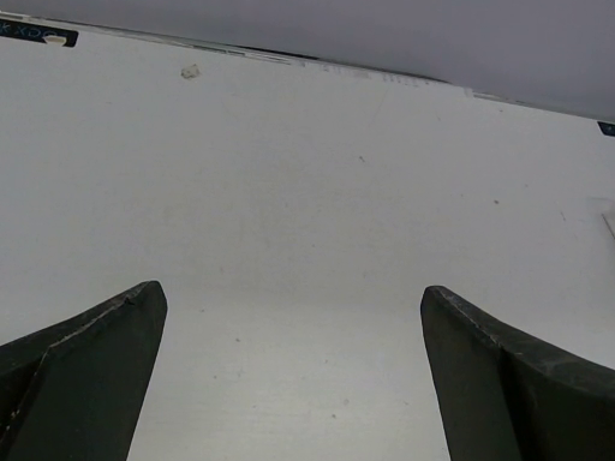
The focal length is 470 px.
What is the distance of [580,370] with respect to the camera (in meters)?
0.08

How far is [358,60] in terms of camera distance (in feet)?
2.55

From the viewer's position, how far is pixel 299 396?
1.526 ft

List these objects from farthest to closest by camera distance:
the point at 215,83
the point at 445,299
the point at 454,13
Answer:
the point at 454,13, the point at 215,83, the point at 445,299

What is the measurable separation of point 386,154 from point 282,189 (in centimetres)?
17.2

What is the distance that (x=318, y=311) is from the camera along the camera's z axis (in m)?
0.52

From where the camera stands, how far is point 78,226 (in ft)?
1.64

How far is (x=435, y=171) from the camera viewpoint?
678 mm

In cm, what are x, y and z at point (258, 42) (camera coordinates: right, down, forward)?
(-7.5, -29.2, 73.8)

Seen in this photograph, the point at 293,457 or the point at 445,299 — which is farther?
the point at 293,457

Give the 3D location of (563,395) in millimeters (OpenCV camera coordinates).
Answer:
(36, 23, 66)

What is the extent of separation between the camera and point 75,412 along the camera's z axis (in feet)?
0.31

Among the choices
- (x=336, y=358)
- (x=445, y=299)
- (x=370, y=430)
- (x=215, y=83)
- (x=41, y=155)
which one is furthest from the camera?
(x=215, y=83)

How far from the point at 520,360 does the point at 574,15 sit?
0.82m

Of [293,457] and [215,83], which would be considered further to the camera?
[215,83]

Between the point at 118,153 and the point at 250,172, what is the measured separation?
15.8 centimetres

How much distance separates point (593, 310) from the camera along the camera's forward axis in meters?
0.62

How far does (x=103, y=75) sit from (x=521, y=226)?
1.985 feet

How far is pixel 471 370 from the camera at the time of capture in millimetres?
104

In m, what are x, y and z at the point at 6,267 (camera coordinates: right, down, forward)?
(-0.296, 0.036, 0.460)

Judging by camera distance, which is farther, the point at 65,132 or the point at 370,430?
the point at 65,132

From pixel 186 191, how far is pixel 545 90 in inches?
26.71
